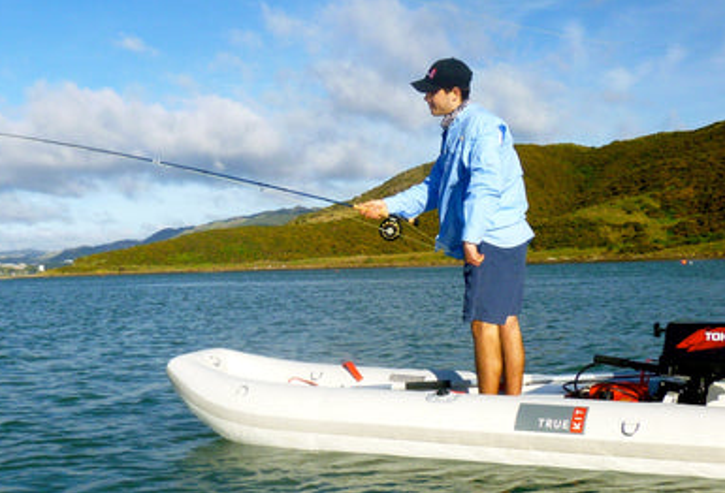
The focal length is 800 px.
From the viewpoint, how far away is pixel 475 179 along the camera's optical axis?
7116 mm

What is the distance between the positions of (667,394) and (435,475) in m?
2.37

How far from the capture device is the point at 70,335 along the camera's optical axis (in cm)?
2412

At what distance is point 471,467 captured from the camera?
7391mm

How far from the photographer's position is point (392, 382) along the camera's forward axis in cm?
933

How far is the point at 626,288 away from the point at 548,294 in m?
6.60

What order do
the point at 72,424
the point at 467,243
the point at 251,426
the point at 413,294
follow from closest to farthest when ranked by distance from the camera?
the point at 467,243, the point at 251,426, the point at 72,424, the point at 413,294

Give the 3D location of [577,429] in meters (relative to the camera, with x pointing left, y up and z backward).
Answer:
(-1.85, -1.59, -7.08)

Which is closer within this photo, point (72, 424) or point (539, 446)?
point (539, 446)

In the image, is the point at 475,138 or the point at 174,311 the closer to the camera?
the point at 475,138

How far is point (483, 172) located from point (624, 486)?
2878mm

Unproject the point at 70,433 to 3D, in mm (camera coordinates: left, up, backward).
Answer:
(3537, -2272, -9504)

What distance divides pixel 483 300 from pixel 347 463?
81.1 inches

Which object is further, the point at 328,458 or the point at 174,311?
the point at 174,311

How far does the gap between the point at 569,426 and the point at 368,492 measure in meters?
1.85

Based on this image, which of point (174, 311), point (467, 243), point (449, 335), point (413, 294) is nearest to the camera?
point (467, 243)

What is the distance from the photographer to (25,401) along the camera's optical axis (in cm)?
1185

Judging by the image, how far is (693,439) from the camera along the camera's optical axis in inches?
267

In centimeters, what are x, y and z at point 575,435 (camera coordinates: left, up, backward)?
(-183, -164, -708)

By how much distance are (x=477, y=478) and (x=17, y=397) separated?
820 centimetres

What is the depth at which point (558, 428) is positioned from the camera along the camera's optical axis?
7135 mm

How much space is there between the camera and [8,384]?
1365 centimetres

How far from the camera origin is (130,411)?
35.7ft
